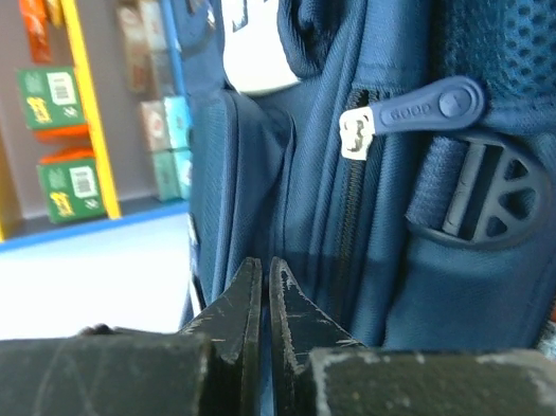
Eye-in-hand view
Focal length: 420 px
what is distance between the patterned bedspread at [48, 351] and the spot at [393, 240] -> not in this picture
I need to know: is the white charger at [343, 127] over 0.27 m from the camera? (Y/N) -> white charger not visible
How far back from the lens is the spot at [456, 50]? -> ~0.111 m
When you look at this picture and think about how far things are from the camera, which would you say is nearer, the spot at [287, 338] or the spot at [104, 174]? -> the spot at [287, 338]
From where this photo was taken, how far away is the bag at [390, 223]? -> ~0.128 m
